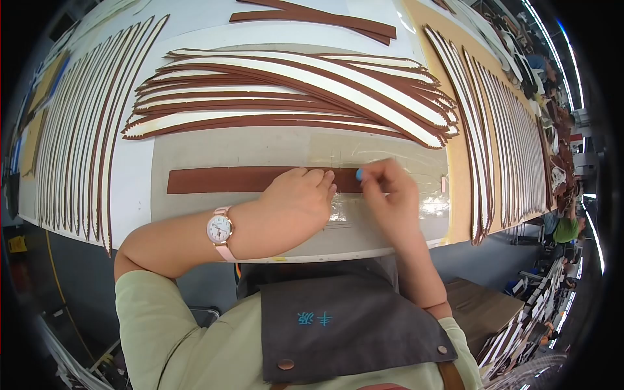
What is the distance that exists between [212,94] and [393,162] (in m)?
0.26

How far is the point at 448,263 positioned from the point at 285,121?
1.55m

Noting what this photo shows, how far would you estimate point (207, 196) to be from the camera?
264 mm

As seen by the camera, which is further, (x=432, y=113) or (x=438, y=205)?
(x=438, y=205)

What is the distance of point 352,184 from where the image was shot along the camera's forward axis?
29.8 cm

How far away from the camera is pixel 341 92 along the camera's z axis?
25.8 centimetres

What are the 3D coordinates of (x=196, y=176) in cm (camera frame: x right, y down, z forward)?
(-16.1, -3.4, 26.0)

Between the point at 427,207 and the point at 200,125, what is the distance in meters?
0.41

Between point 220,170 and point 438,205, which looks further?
point 438,205

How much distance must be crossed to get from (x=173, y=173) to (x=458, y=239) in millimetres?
555

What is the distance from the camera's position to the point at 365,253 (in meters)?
0.30

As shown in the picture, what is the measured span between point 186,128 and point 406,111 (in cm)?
35.2

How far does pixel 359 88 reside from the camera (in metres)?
0.26

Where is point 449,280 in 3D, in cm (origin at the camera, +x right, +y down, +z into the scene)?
(117.8, 66.1, 124.2)

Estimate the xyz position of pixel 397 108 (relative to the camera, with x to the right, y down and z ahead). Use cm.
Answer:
(14.6, -14.6, 27.3)

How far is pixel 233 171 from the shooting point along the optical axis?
270mm

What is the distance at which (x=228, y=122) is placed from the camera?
268 mm

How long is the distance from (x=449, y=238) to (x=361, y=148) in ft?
0.88

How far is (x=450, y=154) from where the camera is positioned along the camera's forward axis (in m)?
0.33

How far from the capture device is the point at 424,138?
30.6cm
